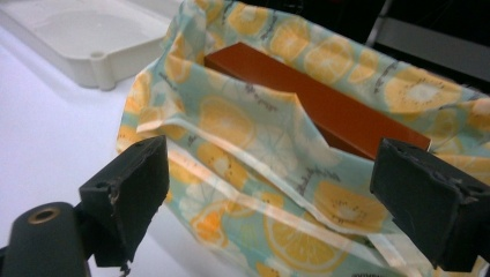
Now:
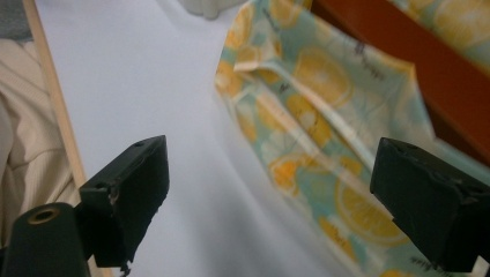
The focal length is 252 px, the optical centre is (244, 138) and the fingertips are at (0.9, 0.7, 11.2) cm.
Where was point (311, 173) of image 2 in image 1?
[237, 218]
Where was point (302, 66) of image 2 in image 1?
[206, 117]
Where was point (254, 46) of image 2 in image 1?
[156, 106]
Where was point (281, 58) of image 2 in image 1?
[184, 113]
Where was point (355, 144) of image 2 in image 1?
[271, 178]
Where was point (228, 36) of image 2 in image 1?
[127, 102]
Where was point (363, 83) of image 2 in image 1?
[262, 119]
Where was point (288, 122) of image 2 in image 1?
[202, 172]
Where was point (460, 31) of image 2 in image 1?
[324, 73]
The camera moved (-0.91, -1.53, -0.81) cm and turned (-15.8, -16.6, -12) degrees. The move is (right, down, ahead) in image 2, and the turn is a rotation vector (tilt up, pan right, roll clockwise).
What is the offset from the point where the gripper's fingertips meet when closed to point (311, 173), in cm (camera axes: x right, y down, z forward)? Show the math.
Match in image 1: (237, 218)
Lens distortion: small
Corrected for the turn = (237, 218) rotated by (15.8, 16.6, 12) degrees = (301, 152)
Parallax in y = 152 - 173 = -21 px
Pixels from centre = 152 - 138 = 14 px
Depth = (focal length * move down - pixels from centre * move ahead) / parallax = (252 * (-1.53) - 14 * (-0.81)) / (-21) = (-385.56 - (-11.34)) / (-21) = -374.22 / (-21) = 17.8 cm
Right of the camera = (x - centre x) * depth / focal length = (311 - 244) * 17.8 / 252 = 4.7 cm
Down from the camera = (y - centre y) * depth / focal length = (173 - 138) * 17.8 / 252 = 2.5 cm
From the fingertips = (right, down, depth) - fingertips = (4.7, 2.5, 17.8) - (0.9, 0.7, 11.2) = (3.8, 1.8, 6.6) cm
Between the fingers? no
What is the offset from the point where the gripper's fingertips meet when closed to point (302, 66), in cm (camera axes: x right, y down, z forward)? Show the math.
Match in image 1: (206, 117)
Lens distortion: small
Corrected for the turn = (206, 117) rotated by (15.8, 16.6, 12) degrees = (293, 43)
Parallax in y = 43 - 66 = -23 px
Pixels from centre = 43 - 138 = -95 px
Depth = (focal length * move down - pixels from centre * move ahead) / parallax = (252 * (-1.53) - (-95) * (-0.81)) / (-23) = (-385.56 - 76.95) / (-23) = -462.51 / (-23) = 20.1 cm
Right of the camera = (x - centre x) * depth / focal length = (302 - 244) * 20.1 / 252 = 4.6 cm
Down from the camera = (y - centre y) * depth / focal length = (66 - 138) * 20.1 / 252 = -5.7 cm
From the fingertips = (right, down, depth) - fingertips = (4.6, -5.7, 20.1) - (0.9, 0.7, 11.2) = (3.7, -6.4, 8.9) cm
Between the fingers? no
